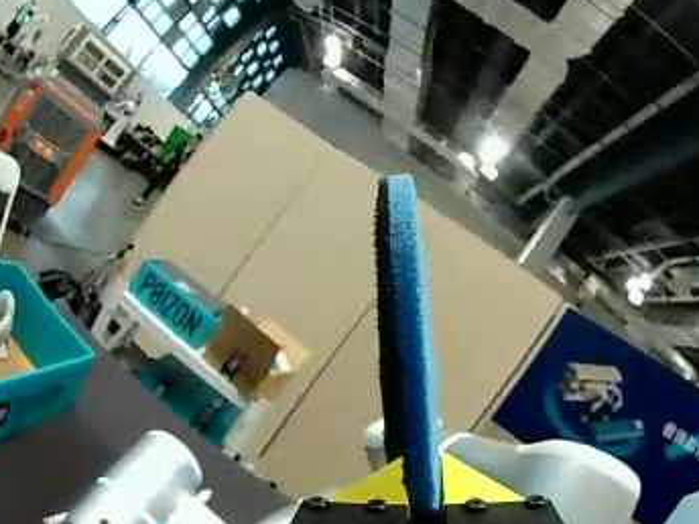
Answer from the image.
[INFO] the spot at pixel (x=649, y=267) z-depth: 22.2 feet.
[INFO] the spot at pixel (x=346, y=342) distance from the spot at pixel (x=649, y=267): 24.0 feet.
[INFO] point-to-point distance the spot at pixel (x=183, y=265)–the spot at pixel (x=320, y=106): 24.3 feet.
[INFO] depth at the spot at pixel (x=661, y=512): 3.9 feet.
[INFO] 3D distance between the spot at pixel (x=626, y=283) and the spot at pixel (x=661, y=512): 24.8 feet.
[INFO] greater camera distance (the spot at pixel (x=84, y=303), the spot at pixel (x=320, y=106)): The spot at pixel (x=320, y=106).
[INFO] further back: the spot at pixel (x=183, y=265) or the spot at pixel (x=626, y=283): The spot at pixel (x=626, y=283).
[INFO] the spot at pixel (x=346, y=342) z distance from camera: 7.2 feet.
